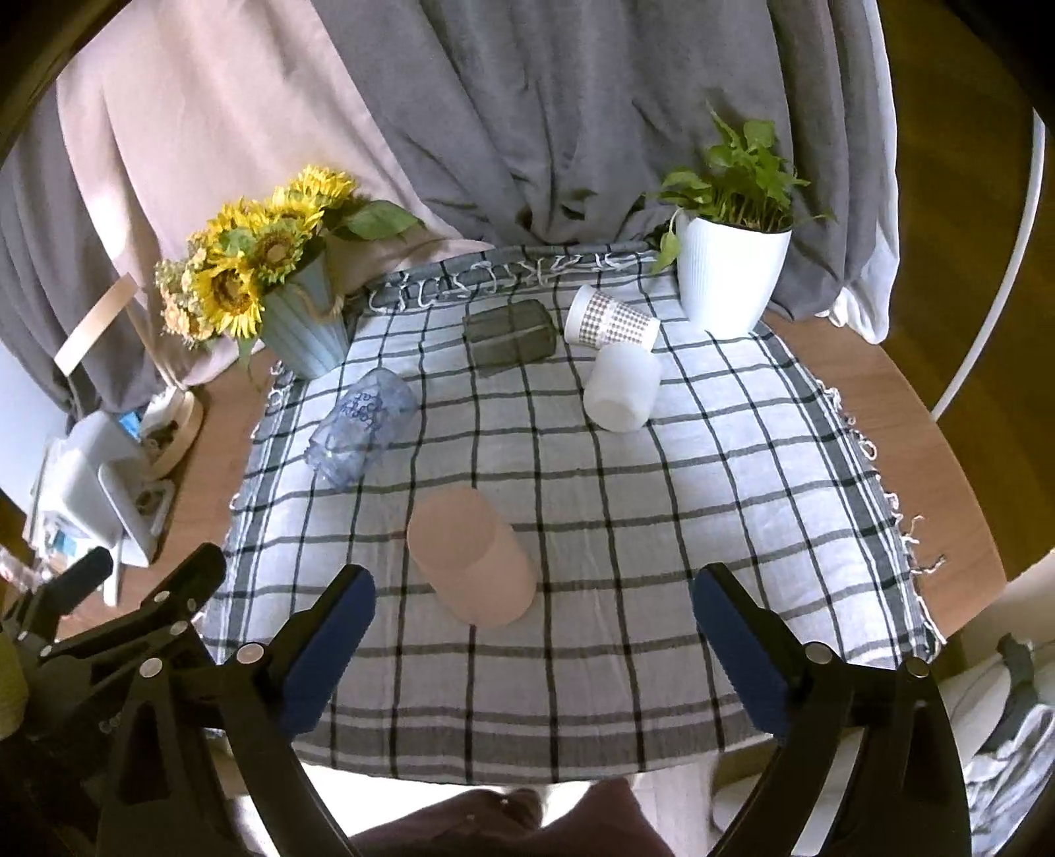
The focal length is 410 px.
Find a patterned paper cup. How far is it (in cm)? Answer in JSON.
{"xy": [599, 322], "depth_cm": 41.2}
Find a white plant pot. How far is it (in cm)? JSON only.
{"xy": [726, 265], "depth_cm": 36.9}
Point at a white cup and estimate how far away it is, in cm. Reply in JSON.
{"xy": [620, 394], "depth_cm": 34.4}
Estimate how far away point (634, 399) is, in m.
0.344
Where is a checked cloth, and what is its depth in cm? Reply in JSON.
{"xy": [745, 471], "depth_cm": 34.0}
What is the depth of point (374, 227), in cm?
42.0
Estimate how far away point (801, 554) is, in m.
0.283
